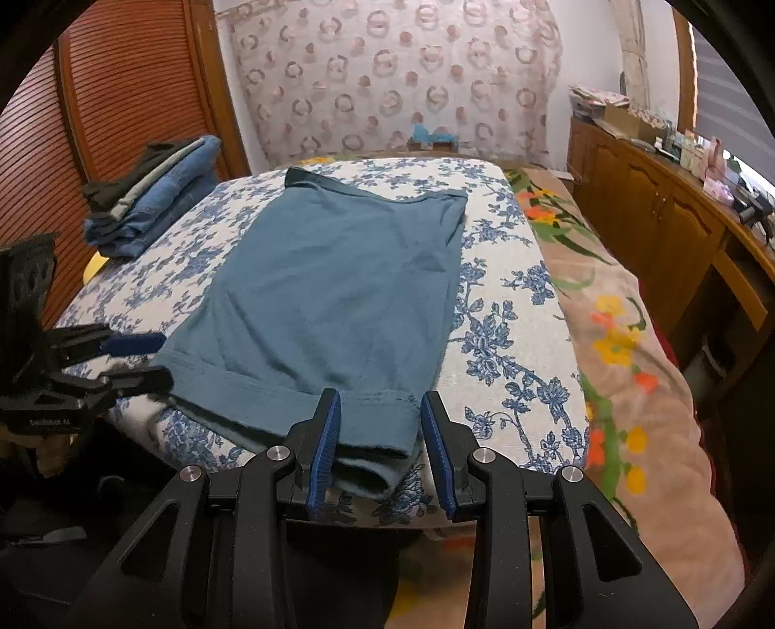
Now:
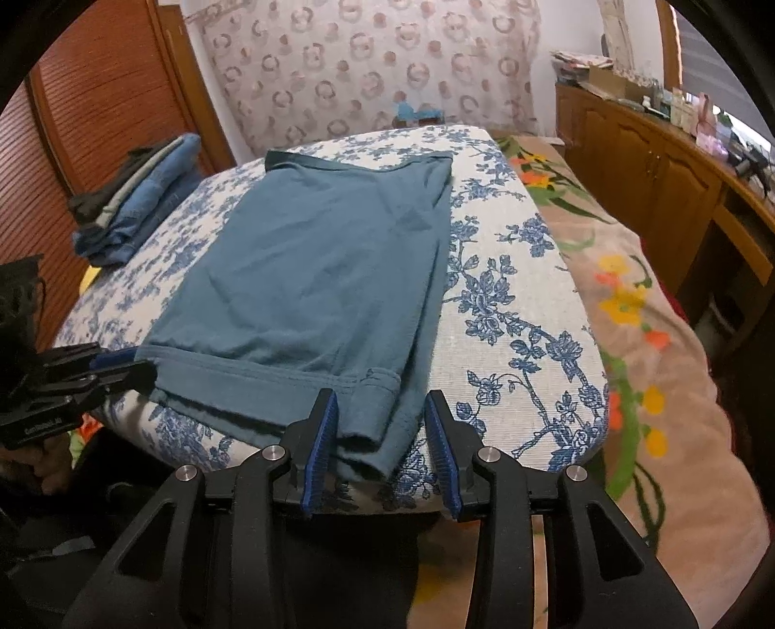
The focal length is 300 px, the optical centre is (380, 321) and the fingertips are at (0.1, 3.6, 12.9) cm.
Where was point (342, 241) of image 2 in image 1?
[357, 271]
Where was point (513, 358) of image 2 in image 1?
[506, 399]
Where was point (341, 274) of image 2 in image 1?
[355, 305]
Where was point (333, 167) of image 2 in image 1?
[352, 192]
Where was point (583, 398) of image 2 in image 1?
[565, 438]
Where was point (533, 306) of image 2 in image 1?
[529, 352]
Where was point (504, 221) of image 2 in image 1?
[510, 266]
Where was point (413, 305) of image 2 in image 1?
[420, 342]
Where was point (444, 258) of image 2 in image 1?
[452, 299]
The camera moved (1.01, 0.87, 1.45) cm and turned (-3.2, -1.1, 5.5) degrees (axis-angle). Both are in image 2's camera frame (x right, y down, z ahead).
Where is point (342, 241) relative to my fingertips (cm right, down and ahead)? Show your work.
In image 1: (357, 271)
Lens distortion: too large to triangulate
Depth by eye ≈ 20.6 cm
Right of the camera ≈ -2.7 cm
Down from the camera ≈ -5.7 cm
From the fingertips = (right, down, depth) - fingertips = (-2.7, -5.7, 20.6) - (0.1, 3.6, 12.9) = (-2.8, -9.3, 7.7) cm
Between the fingers? no
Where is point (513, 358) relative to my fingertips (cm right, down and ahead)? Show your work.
In image 1: (506, 399)
Lens distortion: too large to triangulate
Depth by eye ≈ 13.3 cm
Right of the camera ≈ 6.4 cm
Down from the camera ≈ 1.8 cm
From the fingertips = (right, down, depth) - fingertips = (6.4, 1.8, 13.3) - (0.1, 3.6, 12.9) = (6.3, -1.8, 0.4) cm
Between the fingers? no
